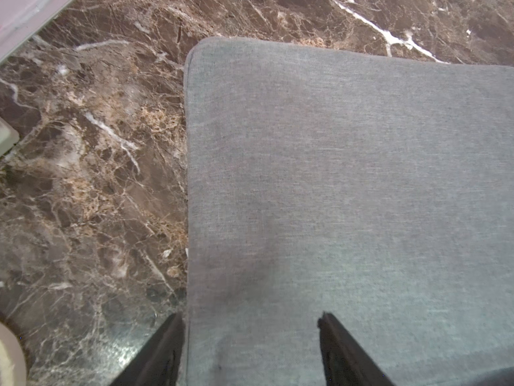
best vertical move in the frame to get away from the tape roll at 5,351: up
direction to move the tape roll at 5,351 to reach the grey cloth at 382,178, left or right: right
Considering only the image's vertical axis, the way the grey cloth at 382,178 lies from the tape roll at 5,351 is up.
